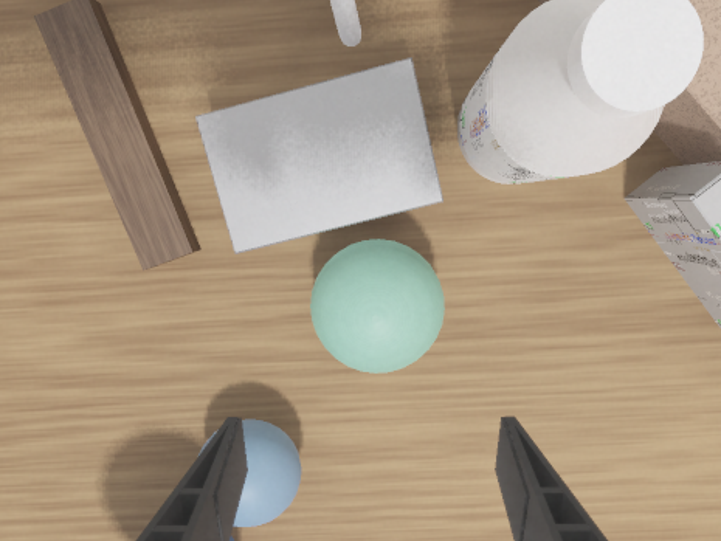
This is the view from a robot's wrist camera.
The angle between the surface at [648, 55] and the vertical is 90°.
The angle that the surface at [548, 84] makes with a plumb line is 25°.
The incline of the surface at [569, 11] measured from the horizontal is 65°.
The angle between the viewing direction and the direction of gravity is 7°.
